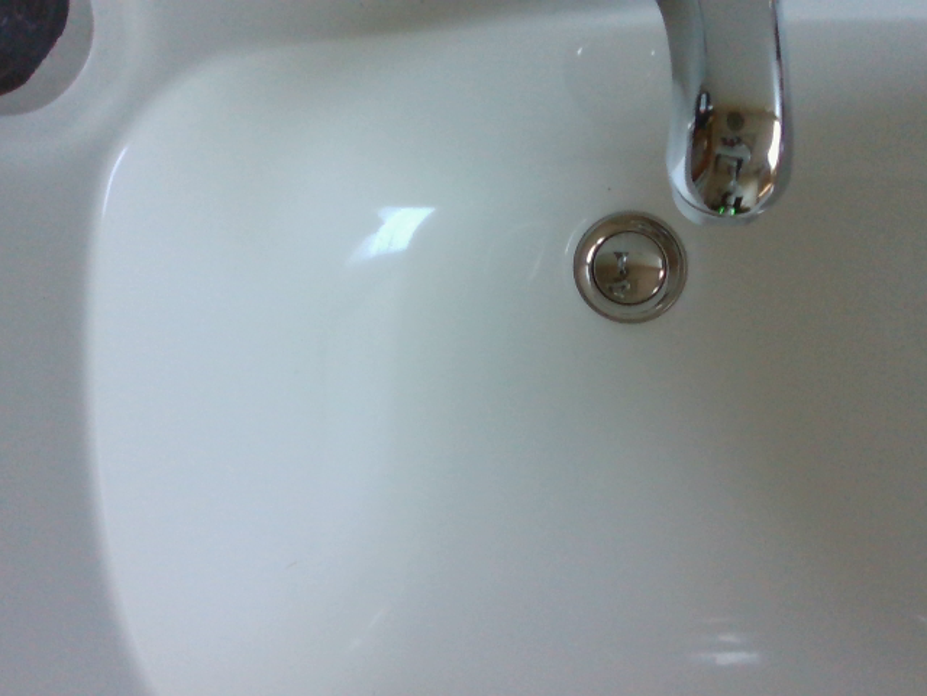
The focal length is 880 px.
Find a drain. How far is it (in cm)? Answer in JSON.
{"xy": [629, 261], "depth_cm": 43.7}
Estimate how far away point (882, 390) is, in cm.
42.7
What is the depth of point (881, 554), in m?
0.422
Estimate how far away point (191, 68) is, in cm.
31.3
